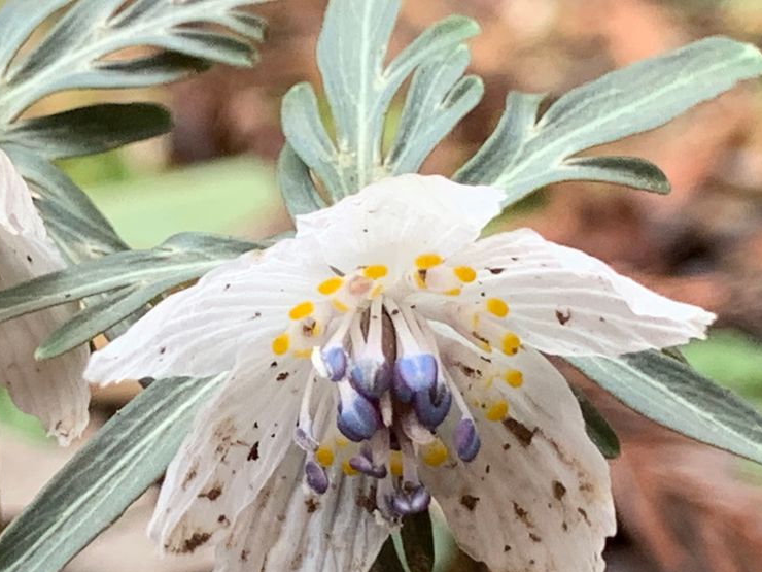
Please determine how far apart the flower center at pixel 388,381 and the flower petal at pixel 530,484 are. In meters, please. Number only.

0.007

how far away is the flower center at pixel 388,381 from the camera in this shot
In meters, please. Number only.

0.066

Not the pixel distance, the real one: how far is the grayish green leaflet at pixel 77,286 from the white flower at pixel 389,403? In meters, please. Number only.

0.011

